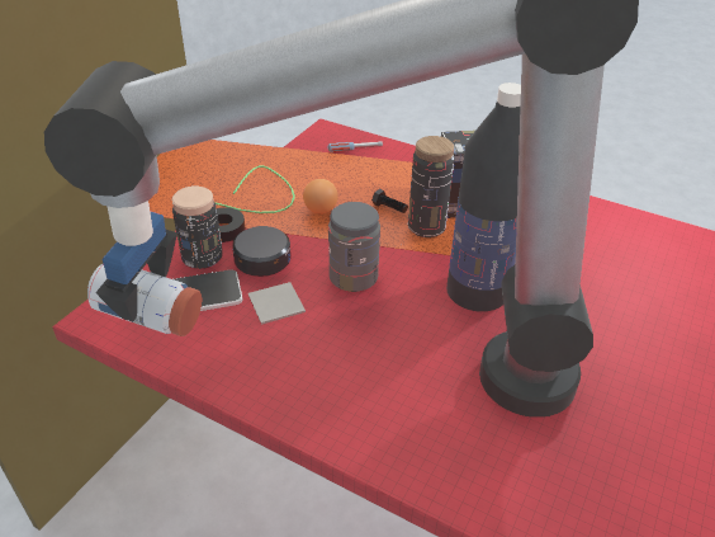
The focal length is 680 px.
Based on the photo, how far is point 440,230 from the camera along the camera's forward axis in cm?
106.2

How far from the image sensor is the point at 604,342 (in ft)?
2.967

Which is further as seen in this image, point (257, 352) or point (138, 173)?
point (257, 352)

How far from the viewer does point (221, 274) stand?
98.3 cm

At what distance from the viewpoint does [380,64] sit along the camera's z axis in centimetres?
55.5

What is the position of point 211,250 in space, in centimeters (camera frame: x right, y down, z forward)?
(-21.3, -2.6, 98.5)

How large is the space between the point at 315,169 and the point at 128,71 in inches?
23.85

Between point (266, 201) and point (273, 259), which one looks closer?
point (273, 259)

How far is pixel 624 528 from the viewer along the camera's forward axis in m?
0.702

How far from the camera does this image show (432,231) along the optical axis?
1.056 metres

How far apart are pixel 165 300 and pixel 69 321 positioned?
222 millimetres

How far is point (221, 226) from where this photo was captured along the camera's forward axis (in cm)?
105.2

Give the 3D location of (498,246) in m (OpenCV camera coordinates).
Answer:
(0.181, -0.028, 0.872)

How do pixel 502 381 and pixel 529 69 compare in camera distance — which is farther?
pixel 502 381

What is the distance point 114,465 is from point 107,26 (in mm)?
1053

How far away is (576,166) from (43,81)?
96.4 centimetres

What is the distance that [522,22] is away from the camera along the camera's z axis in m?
0.520
